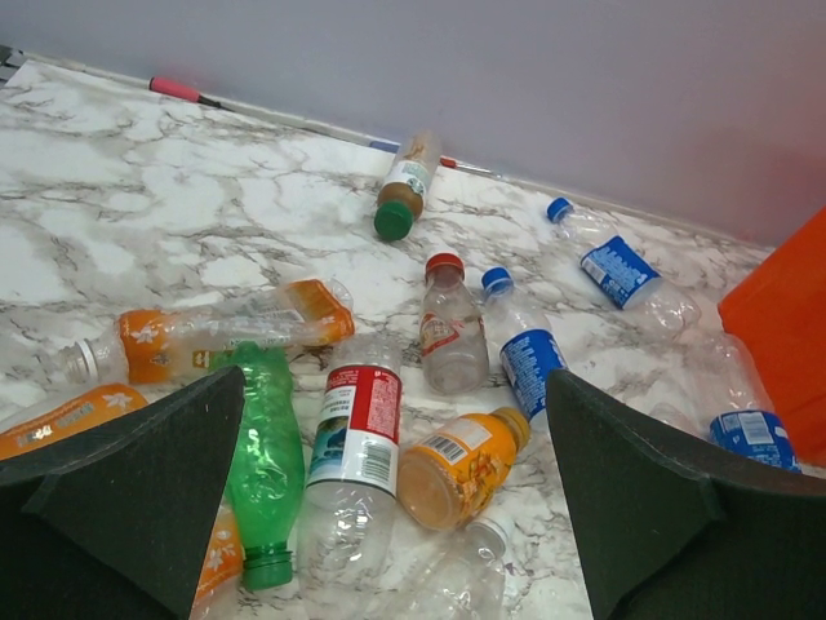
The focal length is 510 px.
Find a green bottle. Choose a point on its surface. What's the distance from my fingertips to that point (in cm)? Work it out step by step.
Where the fingertips would meet: pixel (394, 380), depth ≈ 14.9 cm
Green bottle: pixel (265, 483), depth ≈ 32.0 cm
Forward = object depth − fingertip depth = 32.0 − 14.9 = 17.1 cm
Right of the fingertips ≈ -9.0 cm
Down from the fingertips ≈ 8.7 cm
Total distance = √(forward² + right² + down²) = √(17.1² + (-9.0)² + 8.7²) = 21.2 cm
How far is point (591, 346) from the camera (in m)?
0.562
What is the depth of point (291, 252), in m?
0.507
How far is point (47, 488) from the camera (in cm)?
7.0
